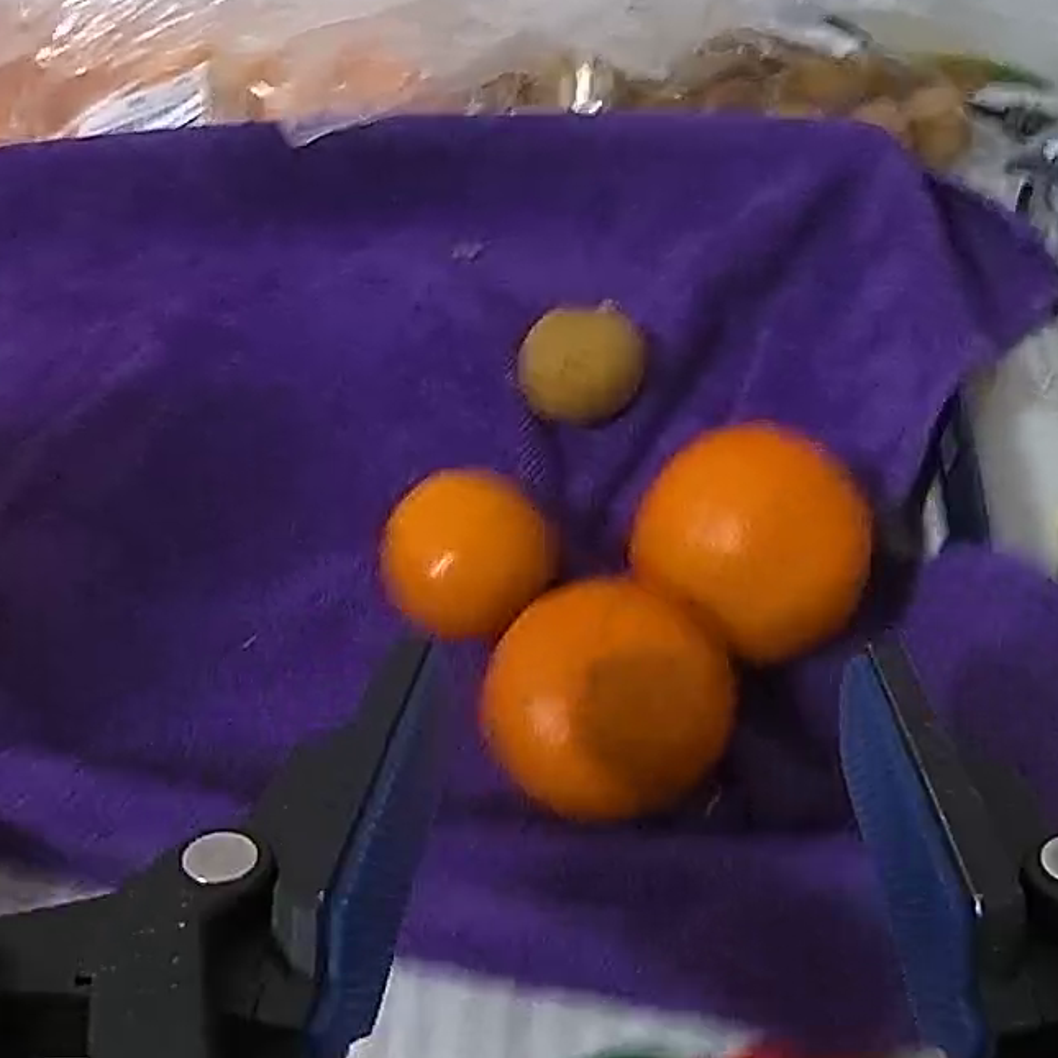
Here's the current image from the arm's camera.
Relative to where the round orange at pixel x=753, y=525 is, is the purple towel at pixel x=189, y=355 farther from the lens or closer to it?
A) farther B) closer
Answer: A)
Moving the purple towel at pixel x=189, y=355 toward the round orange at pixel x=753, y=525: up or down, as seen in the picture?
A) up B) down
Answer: B)
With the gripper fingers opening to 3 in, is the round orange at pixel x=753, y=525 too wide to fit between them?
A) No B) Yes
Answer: A)
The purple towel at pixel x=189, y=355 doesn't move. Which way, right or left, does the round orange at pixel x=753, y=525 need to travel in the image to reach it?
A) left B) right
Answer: A)
